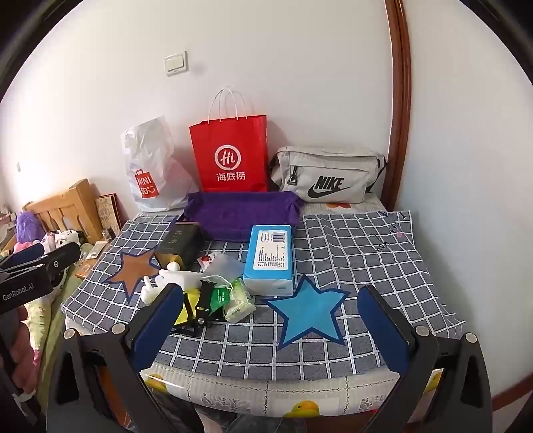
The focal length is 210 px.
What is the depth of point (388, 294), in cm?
35.7
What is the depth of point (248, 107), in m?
0.623
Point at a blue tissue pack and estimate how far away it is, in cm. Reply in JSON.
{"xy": [267, 275], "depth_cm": 35.7}
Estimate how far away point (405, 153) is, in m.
0.617
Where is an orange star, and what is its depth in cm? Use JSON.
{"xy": [134, 268], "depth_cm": 44.3}
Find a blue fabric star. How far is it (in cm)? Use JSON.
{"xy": [308, 311], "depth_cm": 34.6}
